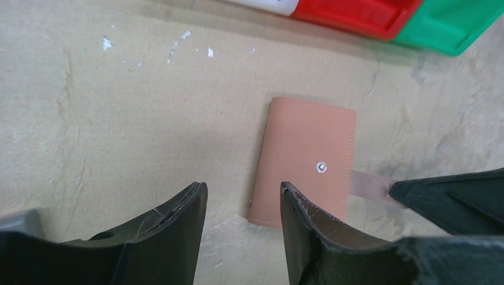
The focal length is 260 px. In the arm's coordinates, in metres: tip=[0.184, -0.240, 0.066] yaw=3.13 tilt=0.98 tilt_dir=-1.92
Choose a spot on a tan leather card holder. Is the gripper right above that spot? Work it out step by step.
Tan leather card holder: pixel (306, 149)
Going straight down, the gripper lands at: (212, 181)
Offset right in the picture ≈ 0.069 m
Offset up in the picture ≈ 0.025 m
Picture right, in the arm's axes = (cos(yaw), sin(yaw)) = (cos(3.13), sin(3.13)) = (-1.000, 0.012)
Picture up, in the arm's axes = (-sin(yaw), cos(yaw)) = (-0.012, -1.000)
Move = offset right × picture right + offset up × picture up = 0.069 × (-1.000, 0.012) + 0.025 × (-0.012, -1.000) = (-0.069, -0.024) m
Target = tip + move = (0.184, -0.240) + (-0.069, -0.024) = (0.115, -0.264) m
Distance to move = √((-0.069)² + (-0.024)²) = 0.073 m
Lined up (within 0.02 m)? 0.073 ≥ 0.02, so no
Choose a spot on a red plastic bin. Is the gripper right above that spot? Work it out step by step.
Red plastic bin: pixel (375, 18)
Going straight down, the gripper lands at: (212, 181)
Offset right in the picture ≈ 0.134 m
Offset up in the picture ≈ 0.146 m
Picture right, in the arm's axes = (cos(yaw), sin(yaw)) = (cos(3.13), sin(3.13)) = (-1.000, 0.012)
Picture up, in the arm's axes = (-sin(yaw), cos(yaw)) = (-0.012, -1.000)
Move = offset right × picture right + offset up × picture up = 0.134 × (-1.000, 0.012) + 0.146 × (-0.012, -1.000) = (-0.136, -0.144) m
Target = tip + move = (0.184, -0.240) + (-0.136, -0.144) = (0.048, -0.384) m
Distance to move = √((-0.136)² + (-0.144)²) = 0.198 m
Lined up (within 0.02 m)? 0.198 ≥ 0.02, so no
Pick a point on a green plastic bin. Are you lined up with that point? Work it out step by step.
Green plastic bin: pixel (447, 24)
Going straight down, the gripper lands at: (212, 181)
Offset right in the picture ≈ 0.240 m
Offset up in the picture ≈ 0.164 m
Picture right, in the arm's axes = (cos(yaw), sin(yaw)) = (cos(3.13), sin(3.13)) = (-1.000, 0.012)
Picture up, in the arm's axes = (-sin(yaw), cos(yaw)) = (-0.012, -1.000)
Move = offset right × picture right + offset up × picture up = 0.240 × (-1.000, 0.012) + 0.164 × (-0.012, -1.000) = (-0.242, -0.161) m
Target = tip + move = (0.184, -0.240) + (-0.242, -0.161) = (-0.058, -0.401) m
Distance to move = √((-0.242)² + (-0.161)²) = 0.291 m
Lined up (within 0.02 m)? 0.291 ≥ 0.02, so no
